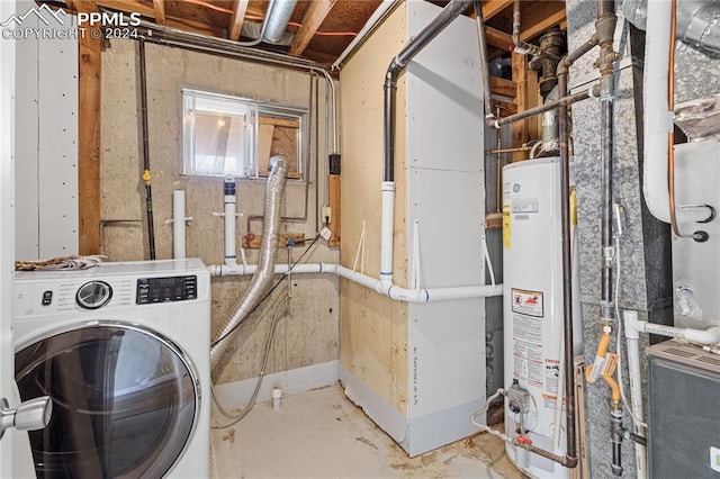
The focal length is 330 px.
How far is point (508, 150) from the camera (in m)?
2.00
